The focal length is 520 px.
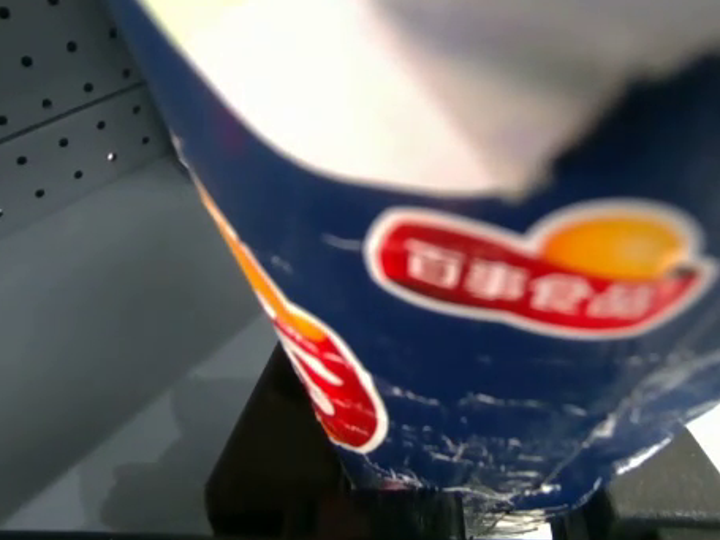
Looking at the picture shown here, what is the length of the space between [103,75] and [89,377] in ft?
0.604

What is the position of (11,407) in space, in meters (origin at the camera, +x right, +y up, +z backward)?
(-0.158, -0.063, -0.244)

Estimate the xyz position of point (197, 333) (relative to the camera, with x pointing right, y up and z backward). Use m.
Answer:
(-0.086, -0.034, -0.281)

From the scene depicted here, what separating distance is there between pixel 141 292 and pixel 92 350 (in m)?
0.041

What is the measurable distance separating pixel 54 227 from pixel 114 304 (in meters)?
0.076

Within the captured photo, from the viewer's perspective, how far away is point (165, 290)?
0.976 ft

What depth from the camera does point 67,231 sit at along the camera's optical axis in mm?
320

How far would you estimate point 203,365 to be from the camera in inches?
10.55

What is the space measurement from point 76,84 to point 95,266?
0.109m

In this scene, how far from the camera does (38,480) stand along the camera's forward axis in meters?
0.225

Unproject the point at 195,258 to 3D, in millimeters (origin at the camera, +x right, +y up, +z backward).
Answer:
(-97, 7, -316)

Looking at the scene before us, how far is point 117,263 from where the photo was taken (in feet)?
1.010

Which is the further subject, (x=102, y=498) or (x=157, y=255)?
(x=157, y=255)

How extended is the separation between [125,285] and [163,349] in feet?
0.165

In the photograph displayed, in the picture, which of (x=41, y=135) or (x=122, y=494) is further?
(x=41, y=135)

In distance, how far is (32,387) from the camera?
0.252 meters

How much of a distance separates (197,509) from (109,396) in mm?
70

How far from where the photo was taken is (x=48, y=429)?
0.239m

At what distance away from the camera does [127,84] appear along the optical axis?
1.111 ft

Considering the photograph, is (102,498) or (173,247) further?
(173,247)

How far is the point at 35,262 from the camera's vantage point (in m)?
0.302
